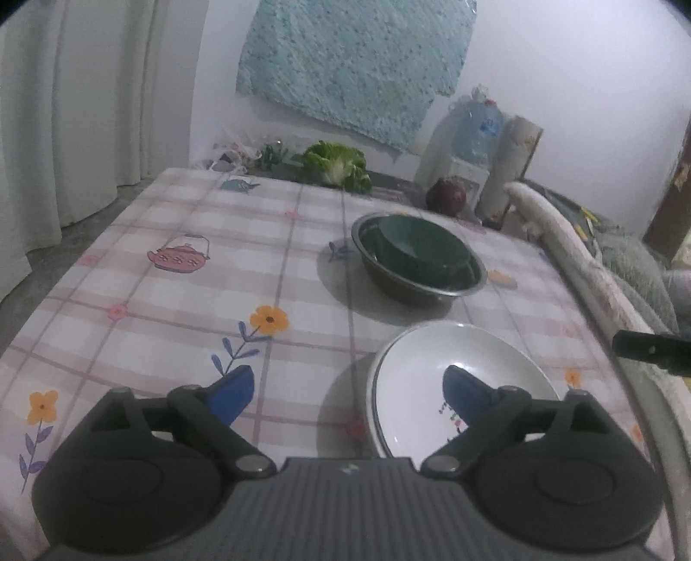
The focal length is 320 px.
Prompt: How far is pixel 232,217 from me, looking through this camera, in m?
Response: 0.414 m

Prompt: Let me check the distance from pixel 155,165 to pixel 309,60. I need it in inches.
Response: 43.6 in

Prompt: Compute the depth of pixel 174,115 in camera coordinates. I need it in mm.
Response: 1294 mm

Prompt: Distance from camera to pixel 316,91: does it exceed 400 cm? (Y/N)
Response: N

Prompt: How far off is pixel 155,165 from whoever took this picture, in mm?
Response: 1451 mm

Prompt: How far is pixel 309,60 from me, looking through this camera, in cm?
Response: 159.7 cm

